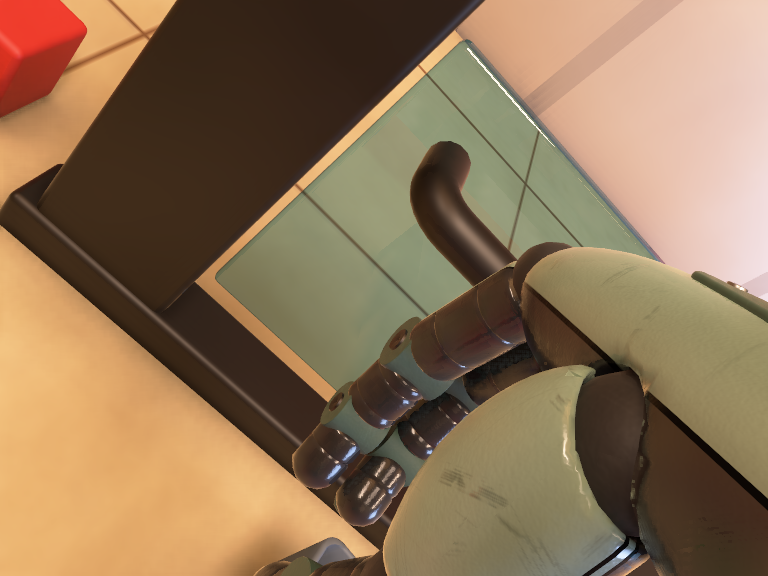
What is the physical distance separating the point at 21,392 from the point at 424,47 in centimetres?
20.1

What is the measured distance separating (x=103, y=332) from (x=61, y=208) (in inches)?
2.26

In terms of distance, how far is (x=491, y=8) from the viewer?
33.70 inches

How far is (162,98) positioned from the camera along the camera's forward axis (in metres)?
0.246

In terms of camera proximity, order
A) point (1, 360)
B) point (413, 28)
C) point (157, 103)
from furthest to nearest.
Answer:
1. point (1, 360)
2. point (157, 103)
3. point (413, 28)

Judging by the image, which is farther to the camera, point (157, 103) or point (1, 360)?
point (1, 360)

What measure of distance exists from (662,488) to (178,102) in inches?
8.74

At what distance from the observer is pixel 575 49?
855 mm

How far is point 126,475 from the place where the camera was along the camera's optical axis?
28.1cm

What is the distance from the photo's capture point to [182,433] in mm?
309

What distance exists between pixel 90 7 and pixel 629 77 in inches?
26.03

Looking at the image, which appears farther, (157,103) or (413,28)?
(157,103)

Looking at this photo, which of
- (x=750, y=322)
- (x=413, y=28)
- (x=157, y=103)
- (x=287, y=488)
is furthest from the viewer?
(x=287, y=488)

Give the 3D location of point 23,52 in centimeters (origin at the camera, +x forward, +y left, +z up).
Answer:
(29.2, 15.3, 10.0)

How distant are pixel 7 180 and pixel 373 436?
24.6 cm

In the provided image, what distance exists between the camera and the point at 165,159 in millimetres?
260

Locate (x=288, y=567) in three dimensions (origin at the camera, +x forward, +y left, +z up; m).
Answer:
(0.122, 0.017, -0.049)

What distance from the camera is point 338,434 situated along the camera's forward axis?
0.153 meters

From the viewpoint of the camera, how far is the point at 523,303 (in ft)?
0.359

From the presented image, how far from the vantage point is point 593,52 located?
0.852 m

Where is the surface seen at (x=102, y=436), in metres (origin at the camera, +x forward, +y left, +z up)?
(0.283, 0.116, -0.061)

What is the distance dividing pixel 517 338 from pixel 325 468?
2.15 inches

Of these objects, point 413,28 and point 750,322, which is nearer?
point 750,322
